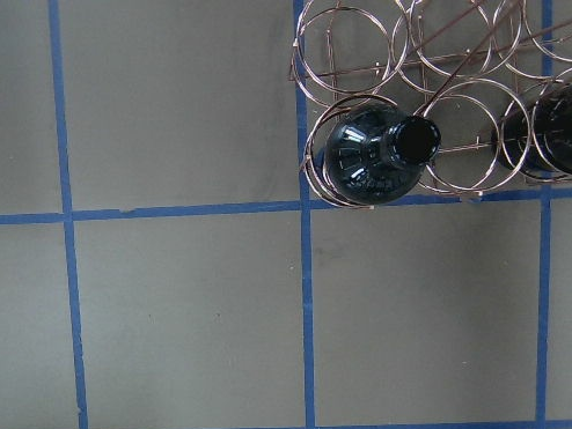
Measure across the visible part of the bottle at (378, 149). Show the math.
True size ≈ 7.2 cm
Edges: (353, 201), (399, 110)
Size in the image = sqrt((399 - 353)^2 + (201 - 110)^2) = 102 px
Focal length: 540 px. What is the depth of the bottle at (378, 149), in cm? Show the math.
Depth = focal length * true size / size in the image = 540 * 7.2 / 102 = 38.1 cm
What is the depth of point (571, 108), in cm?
38.5
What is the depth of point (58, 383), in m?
0.576
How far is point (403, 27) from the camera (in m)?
0.521
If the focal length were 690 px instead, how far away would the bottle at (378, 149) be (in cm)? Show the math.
Depth = focal length * true size / size in the image = 690 * 7.2 / 102 = 48.7 cm
